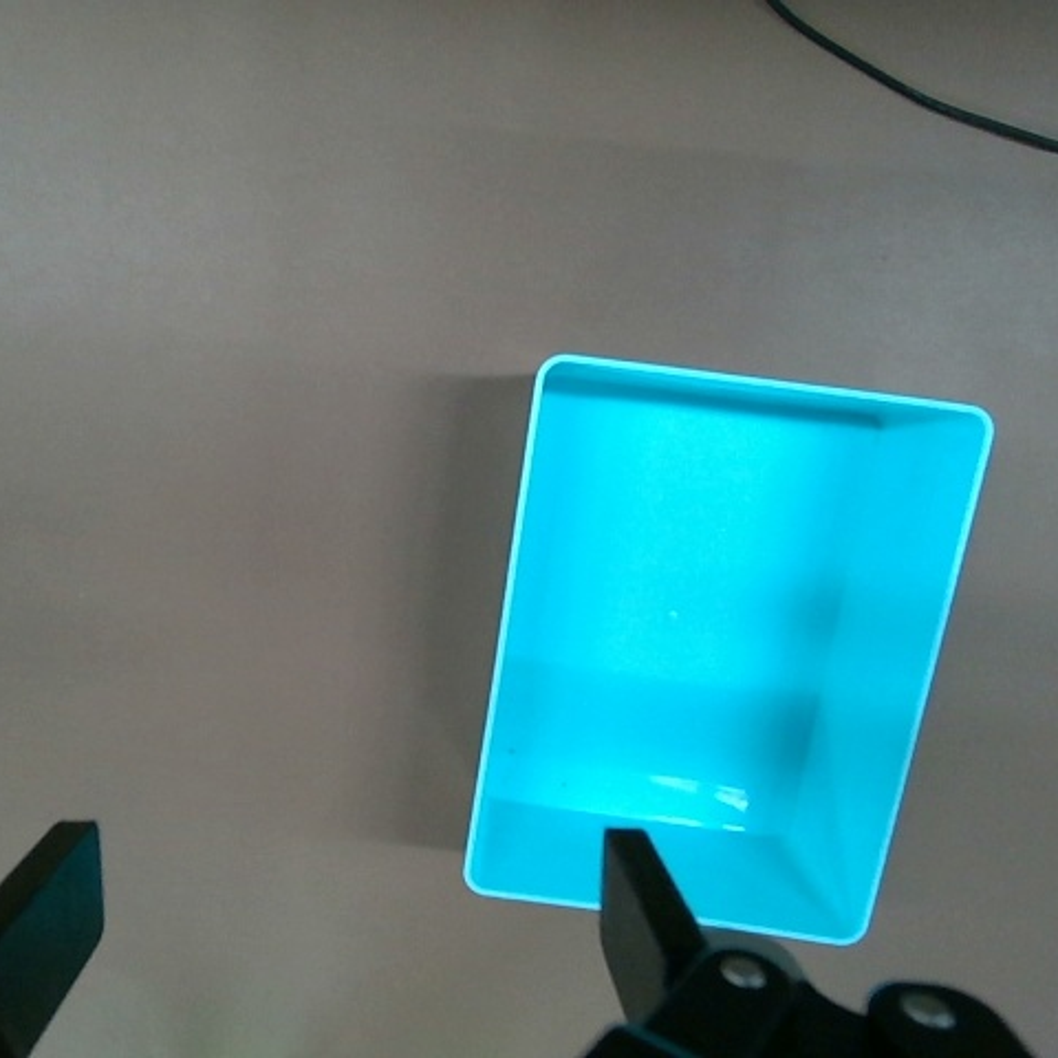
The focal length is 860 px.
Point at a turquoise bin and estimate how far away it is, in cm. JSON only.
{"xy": [735, 560], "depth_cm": 53.6}
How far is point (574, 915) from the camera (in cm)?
58.6
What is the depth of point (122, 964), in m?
0.618
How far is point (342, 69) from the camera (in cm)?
50.3
